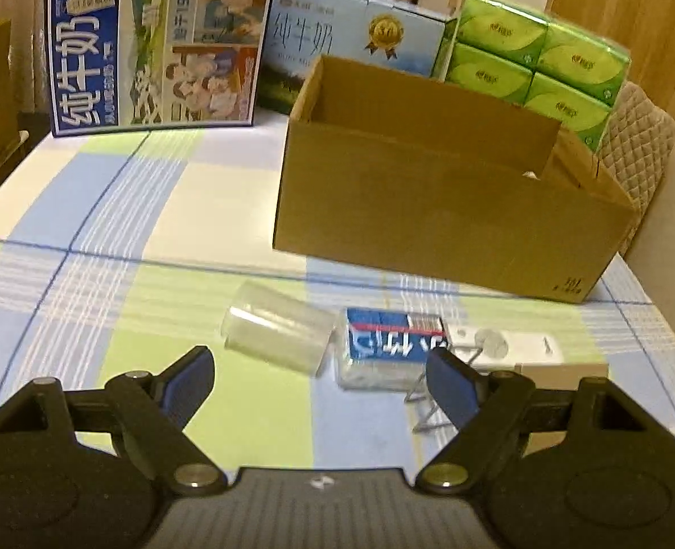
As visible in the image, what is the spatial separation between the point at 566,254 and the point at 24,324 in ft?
1.532

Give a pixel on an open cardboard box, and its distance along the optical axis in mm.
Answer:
[447,208], 334 mm

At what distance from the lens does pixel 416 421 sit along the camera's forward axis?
27.8 centimetres

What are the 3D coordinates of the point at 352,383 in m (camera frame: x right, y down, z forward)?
(0.010, 0.075, 0.285)

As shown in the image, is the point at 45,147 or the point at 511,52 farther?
the point at 511,52

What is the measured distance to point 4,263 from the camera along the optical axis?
0.945 feet

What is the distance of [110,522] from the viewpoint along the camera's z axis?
46mm

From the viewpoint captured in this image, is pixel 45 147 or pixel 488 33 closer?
pixel 45 147

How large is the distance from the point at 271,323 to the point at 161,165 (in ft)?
0.896

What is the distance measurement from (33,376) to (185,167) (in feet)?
0.966

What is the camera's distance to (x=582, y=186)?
0.417 metres

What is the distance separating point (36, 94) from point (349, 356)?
68.81 inches

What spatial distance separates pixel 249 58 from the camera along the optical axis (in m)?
0.474

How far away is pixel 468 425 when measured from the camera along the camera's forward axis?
7.9 centimetres

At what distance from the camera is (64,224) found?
0.341 meters

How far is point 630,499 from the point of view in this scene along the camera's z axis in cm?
4.8

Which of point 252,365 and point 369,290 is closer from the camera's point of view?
point 252,365

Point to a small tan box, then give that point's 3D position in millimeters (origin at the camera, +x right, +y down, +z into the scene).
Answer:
(560, 371), at (152, 67, 256)

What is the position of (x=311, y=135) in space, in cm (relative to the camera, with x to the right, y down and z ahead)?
(-1.9, -10.1, 29.8)

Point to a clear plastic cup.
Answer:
[276,336]
